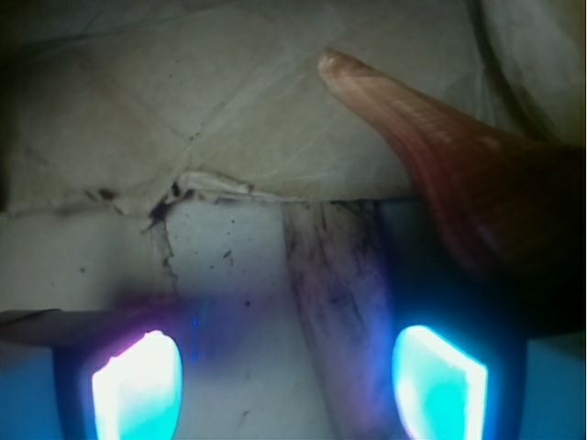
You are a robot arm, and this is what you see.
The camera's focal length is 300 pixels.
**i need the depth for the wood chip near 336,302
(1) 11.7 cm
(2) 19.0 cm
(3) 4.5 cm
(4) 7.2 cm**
4

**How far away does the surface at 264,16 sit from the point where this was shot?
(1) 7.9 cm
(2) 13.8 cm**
1

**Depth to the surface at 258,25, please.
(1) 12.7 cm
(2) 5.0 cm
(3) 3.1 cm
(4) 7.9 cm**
4

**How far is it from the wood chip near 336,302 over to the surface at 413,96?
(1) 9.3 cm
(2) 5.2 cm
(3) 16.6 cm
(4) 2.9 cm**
2

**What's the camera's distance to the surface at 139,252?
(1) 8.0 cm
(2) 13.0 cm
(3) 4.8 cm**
1

